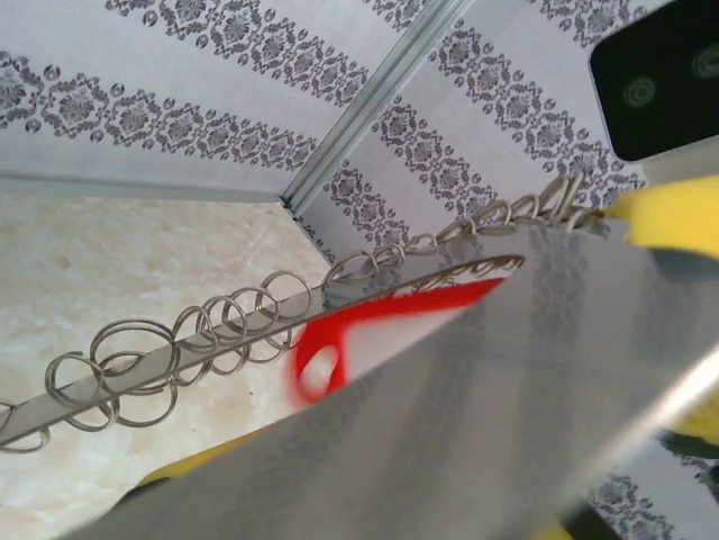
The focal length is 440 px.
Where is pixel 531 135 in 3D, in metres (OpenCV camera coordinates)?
(0.248, -0.190, 0.605)

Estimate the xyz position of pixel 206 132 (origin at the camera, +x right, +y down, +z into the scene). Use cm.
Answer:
(-18.3, -17.7, 55.2)

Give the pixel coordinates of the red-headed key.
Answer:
[376,318]

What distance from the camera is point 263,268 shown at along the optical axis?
0.564 m

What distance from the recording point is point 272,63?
534 mm

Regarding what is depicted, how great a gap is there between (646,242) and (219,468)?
0.240 feet

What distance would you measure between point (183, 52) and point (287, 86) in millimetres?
161

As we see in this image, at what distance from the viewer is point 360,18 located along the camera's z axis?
0.569m

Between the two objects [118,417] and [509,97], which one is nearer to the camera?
[118,417]

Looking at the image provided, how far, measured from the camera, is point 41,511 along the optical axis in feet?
0.827

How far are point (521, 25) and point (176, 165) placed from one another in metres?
0.498

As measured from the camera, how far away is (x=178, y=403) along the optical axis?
0.354 meters

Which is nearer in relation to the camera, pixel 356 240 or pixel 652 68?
pixel 652 68

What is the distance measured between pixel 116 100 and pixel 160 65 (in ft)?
0.184

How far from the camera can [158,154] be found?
1.737 ft

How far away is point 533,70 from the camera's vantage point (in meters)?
0.595

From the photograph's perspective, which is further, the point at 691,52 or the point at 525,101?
the point at 525,101

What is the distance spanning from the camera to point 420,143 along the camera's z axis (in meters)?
0.685
